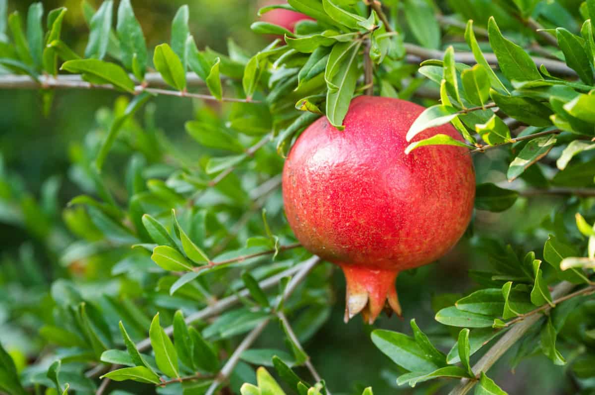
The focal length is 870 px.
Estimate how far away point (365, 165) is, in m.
0.377
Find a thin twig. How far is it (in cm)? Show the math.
Position in the image: (248, 256)
Opposite edges: (192, 269), (300, 244)
Span in the image = sqrt((300 - 192)^2 + (269 - 244)^2) = 111 px
True span: about 5.9 cm
Distance from the camera = focal length * true span / span in the image = 870 * 5.9 / 111 = 46.2 cm
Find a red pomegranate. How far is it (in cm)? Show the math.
Position in the image: (377, 198)
Opposite edges: (374, 98), (377, 315)
Span in the image = sqrt((377 - 374)^2 + (315 - 98)^2) = 217 px
True span: about 9.7 cm
Distance from the camera = focal length * true span / span in the image = 870 * 9.7 / 217 = 38.9 cm
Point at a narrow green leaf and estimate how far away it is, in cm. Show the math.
Position in the image: (342, 87)
Opposite edges: (332, 125), (358, 41)
Span in the image = sqrt((358 - 332)^2 + (125 - 41)^2) = 88 px
True span: about 4.1 cm
Distance from the camera = focal length * true span / span in the image = 870 * 4.1 / 88 = 40.5 cm
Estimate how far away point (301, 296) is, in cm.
54.9
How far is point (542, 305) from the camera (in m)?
0.398
